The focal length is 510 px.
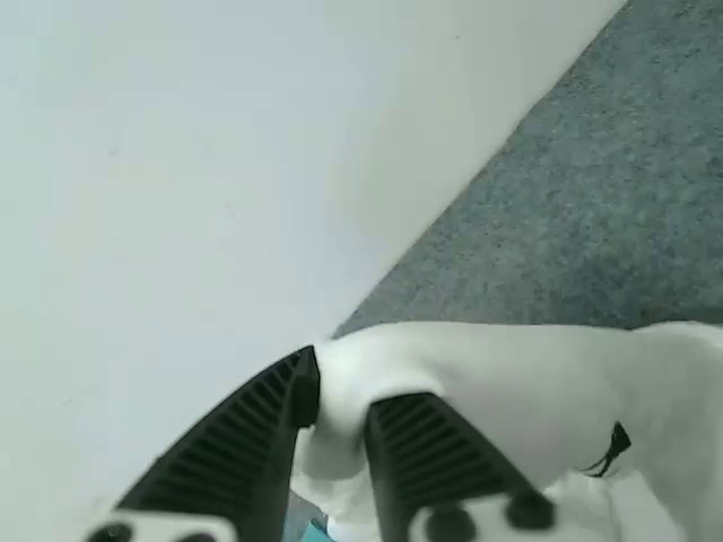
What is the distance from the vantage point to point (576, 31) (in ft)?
1.731

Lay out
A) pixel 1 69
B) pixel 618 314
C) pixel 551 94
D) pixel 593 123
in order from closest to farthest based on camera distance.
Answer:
pixel 1 69, pixel 618 314, pixel 593 123, pixel 551 94

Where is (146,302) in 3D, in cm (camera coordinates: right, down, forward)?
(-18.7, 2.6, 44.8)

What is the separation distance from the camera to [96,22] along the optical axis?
33.3 cm

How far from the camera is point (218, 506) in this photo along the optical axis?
0.270 ft

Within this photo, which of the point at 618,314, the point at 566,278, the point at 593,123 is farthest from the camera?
the point at 593,123

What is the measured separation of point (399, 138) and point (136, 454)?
0.411m

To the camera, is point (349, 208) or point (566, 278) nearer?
point (566, 278)

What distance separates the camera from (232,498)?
0.276 feet

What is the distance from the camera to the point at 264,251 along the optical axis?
478 millimetres

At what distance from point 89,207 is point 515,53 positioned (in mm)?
413

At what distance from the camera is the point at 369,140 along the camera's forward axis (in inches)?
18.65

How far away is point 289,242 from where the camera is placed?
1.596 ft

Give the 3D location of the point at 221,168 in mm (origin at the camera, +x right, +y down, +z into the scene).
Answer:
(-112, -84, 417)

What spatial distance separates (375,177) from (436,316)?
0.484 ft

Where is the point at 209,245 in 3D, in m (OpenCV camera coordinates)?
(-0.132, -0.023, 0.451)

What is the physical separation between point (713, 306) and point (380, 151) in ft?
0.969

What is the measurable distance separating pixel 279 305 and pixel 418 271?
14.9 centimetres

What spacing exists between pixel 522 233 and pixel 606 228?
0.074 m

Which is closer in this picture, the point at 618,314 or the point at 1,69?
the point at 1,69

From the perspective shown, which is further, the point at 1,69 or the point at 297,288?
the point at 297,288

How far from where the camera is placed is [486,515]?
0.074 metres

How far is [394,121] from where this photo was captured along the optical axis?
47.7 cm
